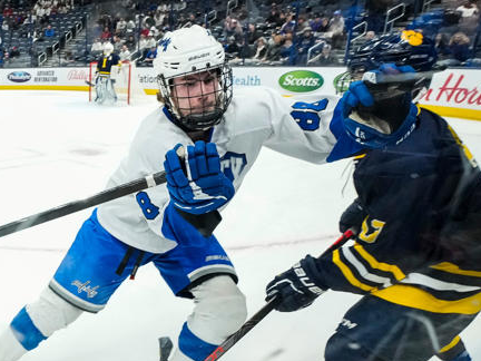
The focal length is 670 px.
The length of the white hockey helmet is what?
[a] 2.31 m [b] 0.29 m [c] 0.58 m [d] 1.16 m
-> b
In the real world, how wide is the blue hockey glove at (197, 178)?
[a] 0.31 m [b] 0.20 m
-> b
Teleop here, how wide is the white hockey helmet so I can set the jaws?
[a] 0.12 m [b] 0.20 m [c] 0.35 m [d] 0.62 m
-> b
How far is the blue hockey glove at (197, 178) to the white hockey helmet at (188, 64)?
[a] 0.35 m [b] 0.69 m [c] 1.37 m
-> a
